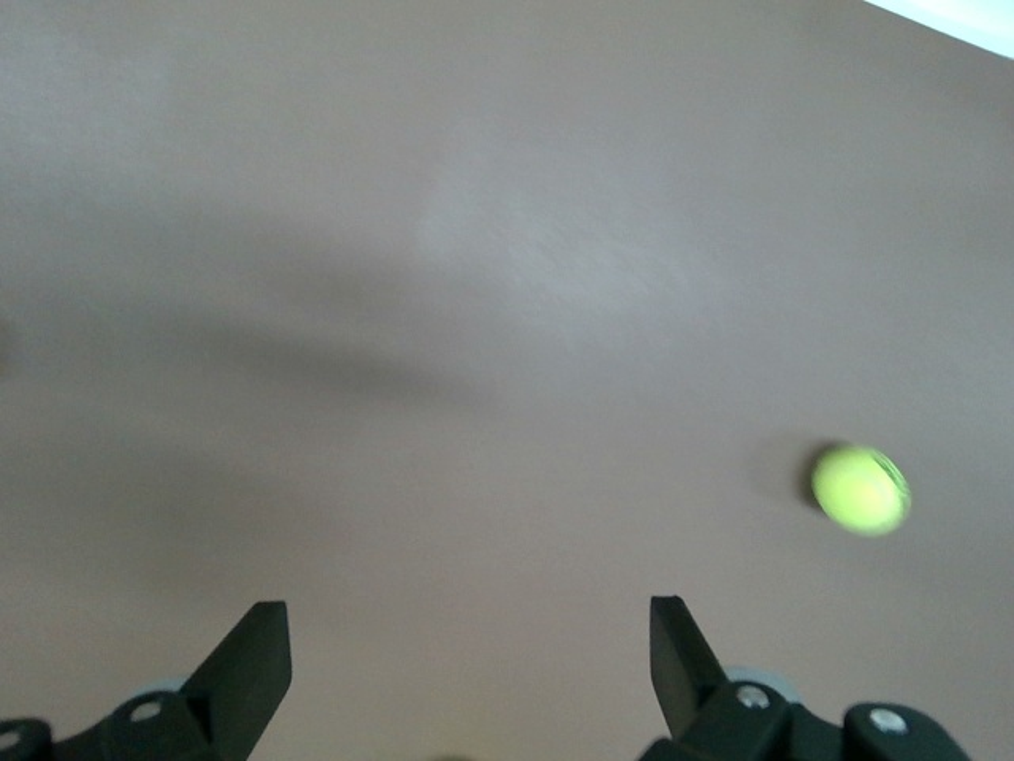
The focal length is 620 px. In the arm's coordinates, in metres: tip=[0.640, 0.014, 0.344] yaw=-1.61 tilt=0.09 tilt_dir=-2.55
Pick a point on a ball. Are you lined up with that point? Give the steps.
Ball: at (861, 490)
Spot straight below the gripper: (471, 378)
Error right in the picture: about 0.308 m
Error up in the picture: about -0.089 m
Picture right, in the arm's axes = (cos(yaw), sin(yaw)) = (cos(-1.61), sin(-1.61)) = (-0.039, -0.999)
Picture up, in the arm's axes = (-sin(yaw), cos(yaw)) = (0.999, -0.039)
Move = error right * picture right + error up * picture up = 0.308 * (-0.039, -0.999) + (-0.089) * (0.999, -0.039) = (-0.101, -0.304) m
New position = tip + move = (0.640, 0.014) + (-0.101, -0.304) = (0.539, -0.290) m
Length of the move = sqrt((-0.101)^2 + (-0.304)^2) = 0.320 m
Lined up (within 0.02 m)? 0.320 >= 0.02, so no
